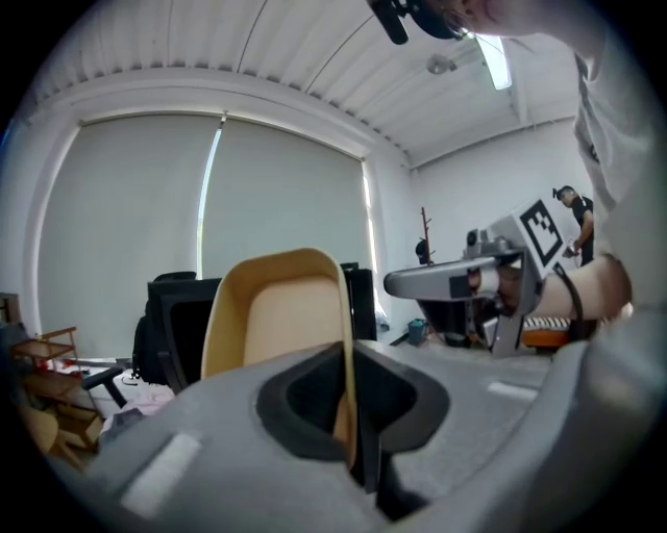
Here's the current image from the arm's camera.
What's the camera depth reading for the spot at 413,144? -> 191 centimetres.
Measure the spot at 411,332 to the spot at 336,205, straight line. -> 182 centimetres.
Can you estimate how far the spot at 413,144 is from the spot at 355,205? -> 149 centimetres.
